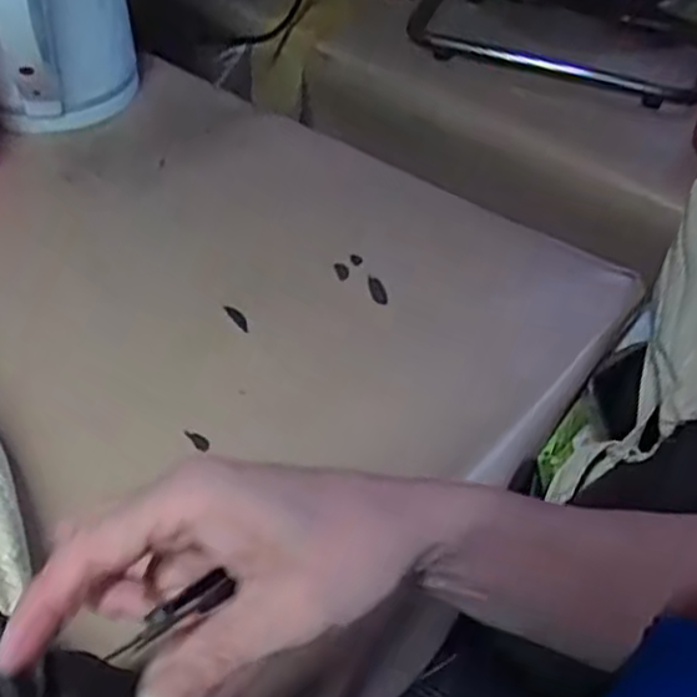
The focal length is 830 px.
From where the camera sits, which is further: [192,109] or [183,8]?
[183,8]

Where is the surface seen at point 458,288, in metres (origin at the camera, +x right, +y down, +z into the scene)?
(0.076, -0.038, 0.618)

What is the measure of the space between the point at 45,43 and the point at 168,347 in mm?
252

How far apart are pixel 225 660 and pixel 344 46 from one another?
2.480 feet

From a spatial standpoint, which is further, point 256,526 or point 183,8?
point 183,8

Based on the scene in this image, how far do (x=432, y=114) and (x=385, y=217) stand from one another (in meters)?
0.258

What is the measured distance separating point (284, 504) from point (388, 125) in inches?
25.68

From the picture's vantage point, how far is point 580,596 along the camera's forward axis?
1.033ft

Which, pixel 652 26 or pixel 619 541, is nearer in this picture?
pixel 619 541

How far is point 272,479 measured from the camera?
263 mm

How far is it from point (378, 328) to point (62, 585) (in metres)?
0.350

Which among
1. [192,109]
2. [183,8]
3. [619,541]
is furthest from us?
[183,8]

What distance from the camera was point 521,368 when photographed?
543 mm

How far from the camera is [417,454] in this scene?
1.733ft

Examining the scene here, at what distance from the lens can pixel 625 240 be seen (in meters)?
0.811

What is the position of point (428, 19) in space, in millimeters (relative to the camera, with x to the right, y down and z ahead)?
(72, -315, 885)

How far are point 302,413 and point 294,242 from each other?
0.465 feet

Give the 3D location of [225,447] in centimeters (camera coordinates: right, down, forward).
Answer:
(-7.8, 6.3, 50.2)

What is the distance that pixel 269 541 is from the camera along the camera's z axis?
0.818 feet

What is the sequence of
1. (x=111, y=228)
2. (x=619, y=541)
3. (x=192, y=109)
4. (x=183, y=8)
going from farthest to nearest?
(x=183, y=8) > (x=192, y=109) > (x=111, y=228) > (x=619, y=541)

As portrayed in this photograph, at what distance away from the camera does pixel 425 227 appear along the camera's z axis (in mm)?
642

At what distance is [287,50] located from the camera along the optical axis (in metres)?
0.900

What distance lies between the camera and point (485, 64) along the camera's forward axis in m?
0.879
